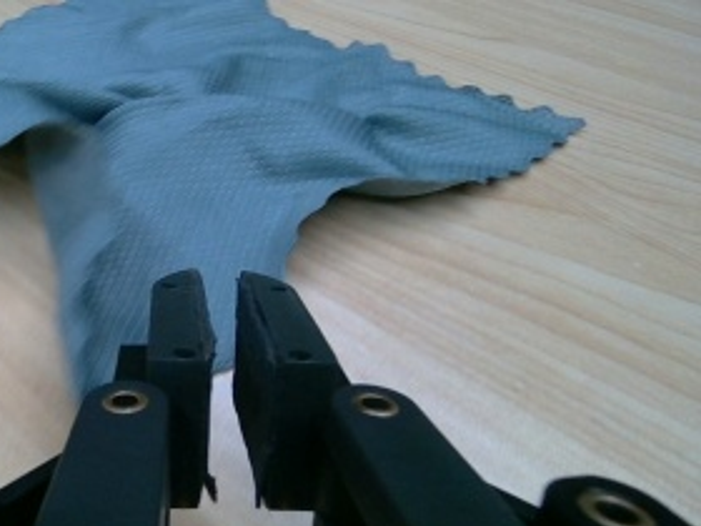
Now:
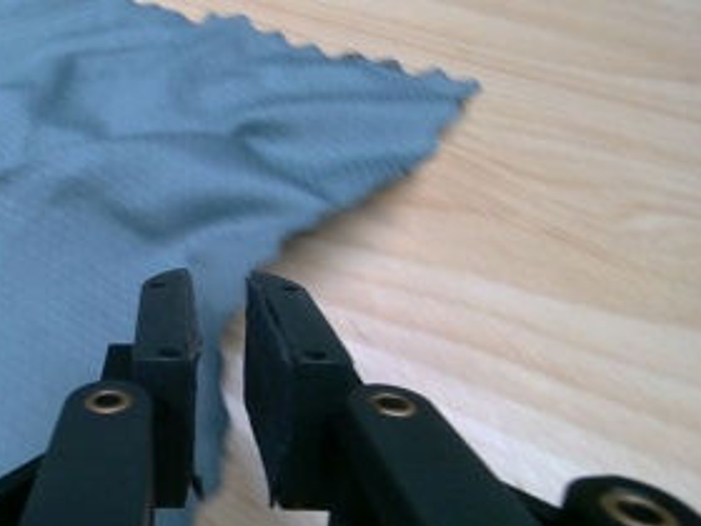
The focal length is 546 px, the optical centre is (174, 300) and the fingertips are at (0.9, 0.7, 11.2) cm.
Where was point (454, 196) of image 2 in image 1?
[551, 198]
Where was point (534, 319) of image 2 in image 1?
[614, 296]
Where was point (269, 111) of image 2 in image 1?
[394, 110]
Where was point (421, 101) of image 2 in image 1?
[523, 130]
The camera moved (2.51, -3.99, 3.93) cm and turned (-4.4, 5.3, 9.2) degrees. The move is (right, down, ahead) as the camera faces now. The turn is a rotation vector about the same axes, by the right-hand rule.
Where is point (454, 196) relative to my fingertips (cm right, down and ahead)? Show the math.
Match in image 1: (551, 198)
Lens distortion: small
With the camera's turn undone = (551, 198) rotated by (4.4, -5.3, -9.2) degrees = (465, 108)
Disparity in y = 108 - 196 = -88 px
Pixels from centre = 108 - 300 = -192 px
Depth = (focal length × move down - pixels from centre × move ahead) / disparity = (546 × (-3.99) - (-192) × 3.93) / (-88) = (-2178.54 - (-754.56)) / (-88) = -1423.98 / (-88) = 16.2 cm
Right of the camera = (x - centre x) × depth / focal length = (454 - 174) × 16.2 / 546 = 8.3 cm
Down from the camera = (y - centre y) × depth / focal length = (196 - 300) × 16.2 / 546 = -3.1 cm
From the fingertips = (right, down, depth) - fingertips = (8.3, -3.1, 16.2) - (0.9, 0.7, 11.2) = (7.4, -3.8, 5.0) cm
Between the fingers? no
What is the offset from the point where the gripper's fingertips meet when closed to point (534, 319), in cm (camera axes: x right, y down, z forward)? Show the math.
Match in image 1: (614, 296)
Lens distortion: small
With the camera's turn undone = (614, 296) rotated by (4.4, -5.3, -9.2) degrees = (530, 193)
Disparity in y = 193 - 319 = -126 px
Pixels from centre = 193 - 300 = -107 px
Depth = (focal length × move down - pixels from centre × move ahead) / disparity = (546 × (-3.99) - (-107) × 3.93) / (-126) = (-2178.54 - (-420.51)) / (-126) = -1758.03 / (-126) = 14.0 cm
Right of the camera = (x - centre x) × depth / focal length = (534 - 174) × 14.0 / 546 = 9.2 cm
Down from the camera = (y - centre y) × depth / focal length = (319 - 300) × 14.0 / 546 = 0.5 cm
From the fingertips = (right, down, depth) - fingertips = (9.2, 0.5, 14.0) - (0.9, 0.7, 11.2) = (8.3, -0.2, 2.8) cm
Between the fingers? no
